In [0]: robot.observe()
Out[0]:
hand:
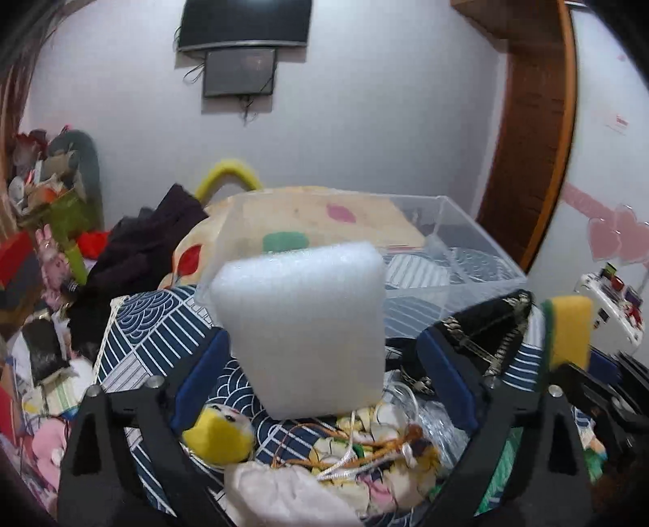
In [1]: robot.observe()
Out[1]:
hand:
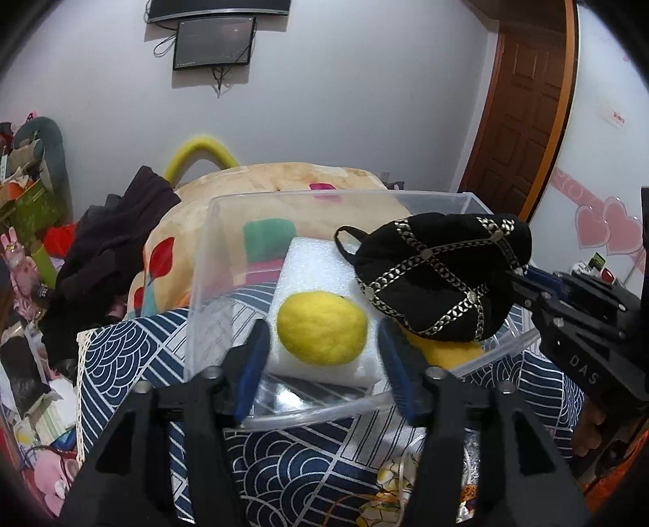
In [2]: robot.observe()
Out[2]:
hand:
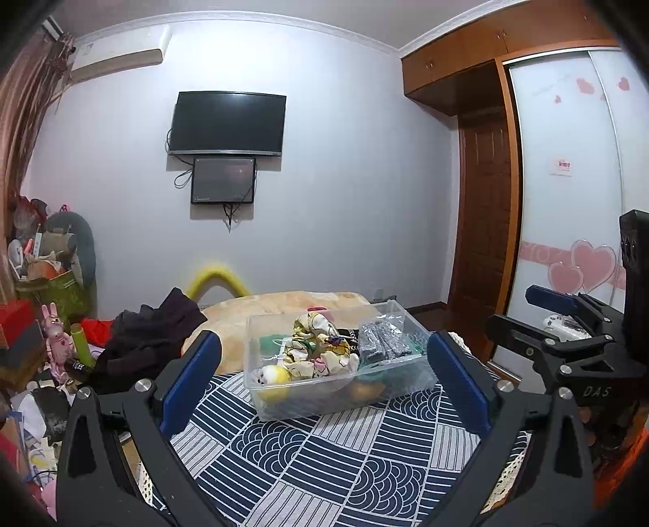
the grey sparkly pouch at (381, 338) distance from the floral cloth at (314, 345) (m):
0.09
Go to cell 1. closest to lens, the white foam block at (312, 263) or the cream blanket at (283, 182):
white foam block
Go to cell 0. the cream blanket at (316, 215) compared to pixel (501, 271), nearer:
pixel (501, 271)
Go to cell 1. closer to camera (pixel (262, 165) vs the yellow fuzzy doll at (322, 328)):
yellow fuzzy doll at (322, 328)
